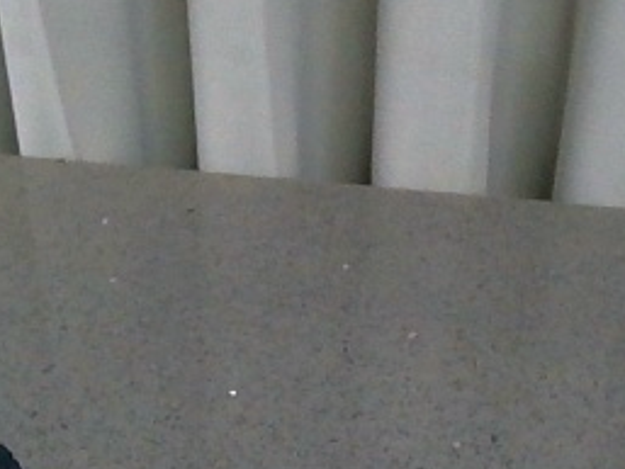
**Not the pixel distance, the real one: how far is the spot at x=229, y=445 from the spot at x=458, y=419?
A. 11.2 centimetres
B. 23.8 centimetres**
A

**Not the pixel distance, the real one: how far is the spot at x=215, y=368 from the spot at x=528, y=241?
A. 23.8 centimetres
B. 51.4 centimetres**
A

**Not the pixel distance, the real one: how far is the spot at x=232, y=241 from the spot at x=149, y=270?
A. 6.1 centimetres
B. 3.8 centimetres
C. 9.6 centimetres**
A

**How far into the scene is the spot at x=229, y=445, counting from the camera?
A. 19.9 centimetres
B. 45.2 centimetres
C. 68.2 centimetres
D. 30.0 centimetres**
B

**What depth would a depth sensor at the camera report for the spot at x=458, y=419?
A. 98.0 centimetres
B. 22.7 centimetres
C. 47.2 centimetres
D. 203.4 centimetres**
C

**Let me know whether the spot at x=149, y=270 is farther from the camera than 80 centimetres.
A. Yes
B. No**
B

